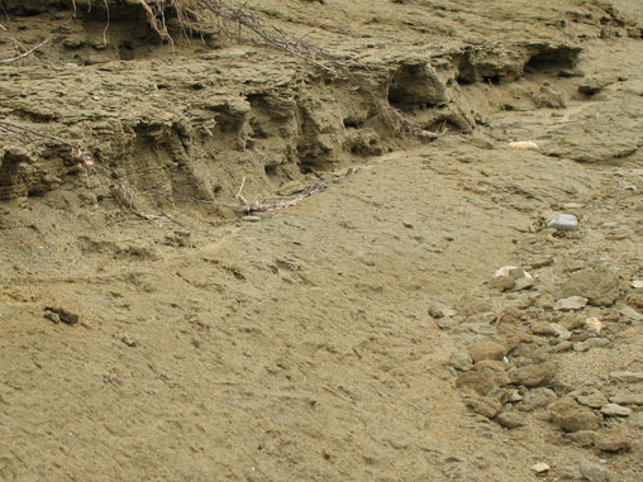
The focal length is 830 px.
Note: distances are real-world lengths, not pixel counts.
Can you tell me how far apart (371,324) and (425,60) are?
2.07 m

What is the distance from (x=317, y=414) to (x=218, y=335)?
0.39m

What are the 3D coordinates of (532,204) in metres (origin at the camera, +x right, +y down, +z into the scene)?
(0.98, -0.17, 3.91)

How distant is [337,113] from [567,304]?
150 centimetres

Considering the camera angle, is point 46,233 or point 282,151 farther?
point 282,151

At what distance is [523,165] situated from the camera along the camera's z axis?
4.22 m

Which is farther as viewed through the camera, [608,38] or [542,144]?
[608,38]

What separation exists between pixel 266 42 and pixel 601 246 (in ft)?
5.97

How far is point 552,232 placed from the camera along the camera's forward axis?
367cm

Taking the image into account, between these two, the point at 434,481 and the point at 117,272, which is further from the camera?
the point at 117,272

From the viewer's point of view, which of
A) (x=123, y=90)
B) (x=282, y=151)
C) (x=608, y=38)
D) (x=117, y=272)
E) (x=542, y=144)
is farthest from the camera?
(x=608, y=38)

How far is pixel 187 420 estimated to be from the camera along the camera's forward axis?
2153 mm

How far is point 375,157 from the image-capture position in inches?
163

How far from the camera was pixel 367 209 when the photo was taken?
354 centimetres

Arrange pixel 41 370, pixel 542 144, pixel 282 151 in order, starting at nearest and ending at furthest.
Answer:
1. pixel 41 370
2. pixel 282 151
3. pixel 542 144

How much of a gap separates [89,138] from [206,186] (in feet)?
1.89

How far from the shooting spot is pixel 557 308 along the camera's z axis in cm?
305

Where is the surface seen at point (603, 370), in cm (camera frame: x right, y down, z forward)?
(89, 40, 268)

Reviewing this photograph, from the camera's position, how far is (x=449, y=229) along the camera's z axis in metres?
3.57

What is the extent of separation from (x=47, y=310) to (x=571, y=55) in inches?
169

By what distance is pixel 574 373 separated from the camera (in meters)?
2.68

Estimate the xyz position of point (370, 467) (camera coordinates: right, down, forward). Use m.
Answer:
(0.13, 0.59, 2.21)

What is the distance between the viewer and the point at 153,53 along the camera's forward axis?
372 cm
